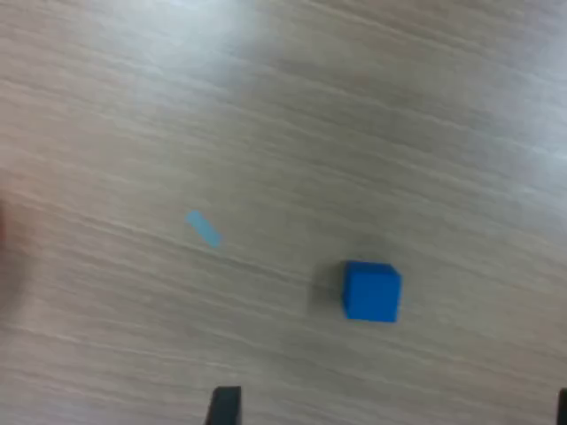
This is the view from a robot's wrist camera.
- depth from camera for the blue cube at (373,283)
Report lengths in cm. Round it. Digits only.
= 28
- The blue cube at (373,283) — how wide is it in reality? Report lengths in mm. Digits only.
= 29
